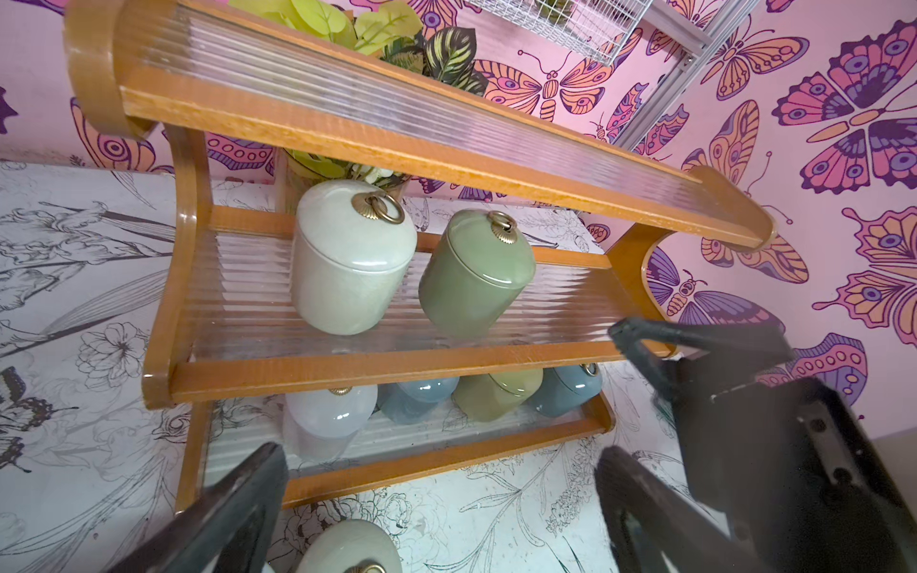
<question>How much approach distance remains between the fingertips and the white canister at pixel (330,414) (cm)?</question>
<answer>11.9 cm more.</answer>
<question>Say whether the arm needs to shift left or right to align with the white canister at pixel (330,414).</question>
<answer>Left, I think.</answer>
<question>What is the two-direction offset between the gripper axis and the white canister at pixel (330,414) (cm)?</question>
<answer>You'd move 8.9 cm to the left and 11.3 cm down.</answer>
